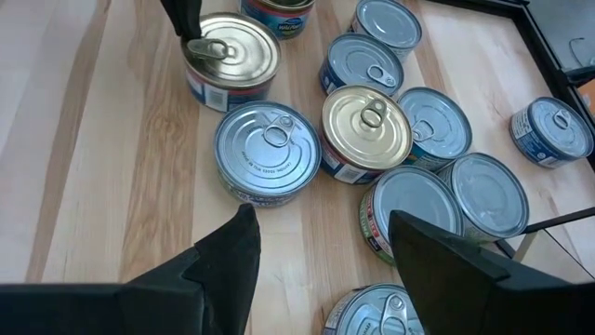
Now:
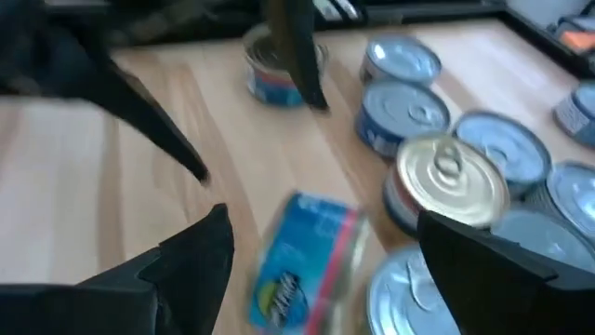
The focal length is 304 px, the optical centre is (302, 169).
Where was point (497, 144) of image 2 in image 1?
[430, 119]
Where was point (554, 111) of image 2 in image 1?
[512, 116]
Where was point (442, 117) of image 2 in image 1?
[396, 83]
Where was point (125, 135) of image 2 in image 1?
[114, 14]
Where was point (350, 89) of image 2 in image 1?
[331, 37]
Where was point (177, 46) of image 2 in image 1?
out of view
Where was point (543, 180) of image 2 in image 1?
[454, 160]
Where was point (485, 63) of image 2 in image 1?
[474, 55]
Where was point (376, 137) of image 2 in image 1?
[330, 83]
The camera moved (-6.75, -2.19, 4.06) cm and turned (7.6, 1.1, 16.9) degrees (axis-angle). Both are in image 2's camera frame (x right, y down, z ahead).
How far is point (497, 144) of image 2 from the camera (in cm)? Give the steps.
Match in image 1: (430, 119)
Lens distortion: small
Without the rotation = (430, 119) rotated by (-7.6, -1.1, -16.9) degrees = (407, 126)
Shift in x = 407 - 497 = -90 px
Pixels from centre = 407 - 302 = 105 px
Depth = (focal length * move right - pixels from centre * move ahead) / shift = (304 * (-6.75) - 105 * 4.06) / (-90) = (-2052 - 426.3) / (-90) = -2478.3 / (-90) = 27.5 cm
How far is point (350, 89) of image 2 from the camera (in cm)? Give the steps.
Match in image 1: (331, 37)
Lens distortion: small
Without the rotation = (331, 37) rotated by (-7.6, -1.1, -16.9) degrees = (292, 80)
Shift in x = 292 - 350 = -58 px
Pixels from centre = 292 - 302 = -10 px
Depth = (focal length * move right - pixels from centre * move ahead) / shift = (304 * (-6.75) - (-10) * 4.06) / (-58) = (-2052 - (-40.6)) / (-58) = -2011.4 / (-58) = 34.7 cm
